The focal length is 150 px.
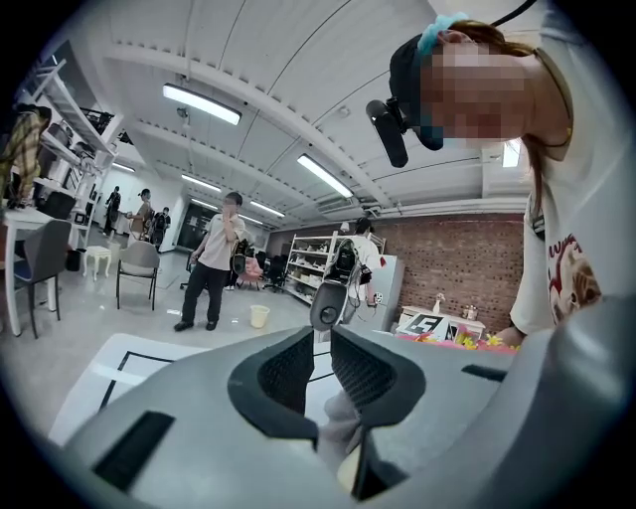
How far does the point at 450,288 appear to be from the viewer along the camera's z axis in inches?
81.58

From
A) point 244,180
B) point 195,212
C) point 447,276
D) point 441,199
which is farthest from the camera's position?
point 195,212

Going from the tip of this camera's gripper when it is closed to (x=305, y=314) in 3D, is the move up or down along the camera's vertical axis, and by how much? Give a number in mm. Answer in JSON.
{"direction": "down", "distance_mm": 1345}

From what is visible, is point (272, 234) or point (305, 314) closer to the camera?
point (305, 314)

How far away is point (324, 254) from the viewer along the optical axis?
3.931 meters

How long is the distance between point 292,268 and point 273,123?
4.162 metres

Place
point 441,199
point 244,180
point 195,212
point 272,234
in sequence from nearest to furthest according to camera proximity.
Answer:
1. point 441,199
2. point 244,180
3. point 195,212
4. point 272,234

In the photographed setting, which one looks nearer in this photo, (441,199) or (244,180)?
(441,199)

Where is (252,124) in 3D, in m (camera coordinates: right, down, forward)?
(-1.094, -2.091, 1.897)

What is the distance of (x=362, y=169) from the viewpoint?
2532mm

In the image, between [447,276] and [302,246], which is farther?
[302,246]

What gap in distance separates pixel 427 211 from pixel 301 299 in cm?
401.9

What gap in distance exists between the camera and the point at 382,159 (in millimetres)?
2143

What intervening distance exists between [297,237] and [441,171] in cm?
493.1

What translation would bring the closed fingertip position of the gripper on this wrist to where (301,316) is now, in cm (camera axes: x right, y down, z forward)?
(-39.1, 130.5, 289.3)

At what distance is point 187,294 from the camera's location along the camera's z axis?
1.331m

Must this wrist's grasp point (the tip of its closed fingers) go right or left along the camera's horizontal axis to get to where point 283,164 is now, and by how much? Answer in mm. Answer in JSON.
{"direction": "left", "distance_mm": 783}

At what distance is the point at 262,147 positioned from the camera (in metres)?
2.462

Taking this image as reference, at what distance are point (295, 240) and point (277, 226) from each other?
4.054 feet

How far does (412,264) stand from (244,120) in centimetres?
397.2

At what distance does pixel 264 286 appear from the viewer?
4.614 m

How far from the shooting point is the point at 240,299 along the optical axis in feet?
9.505

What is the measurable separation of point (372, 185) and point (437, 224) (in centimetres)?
151.1

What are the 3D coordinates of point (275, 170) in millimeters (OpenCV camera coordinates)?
(-1030, -1917, 3189)

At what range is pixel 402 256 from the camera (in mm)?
2905

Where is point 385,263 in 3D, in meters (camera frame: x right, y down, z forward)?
(1.150, 0.207, 2.520)

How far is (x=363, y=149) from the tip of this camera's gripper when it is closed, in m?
2.658
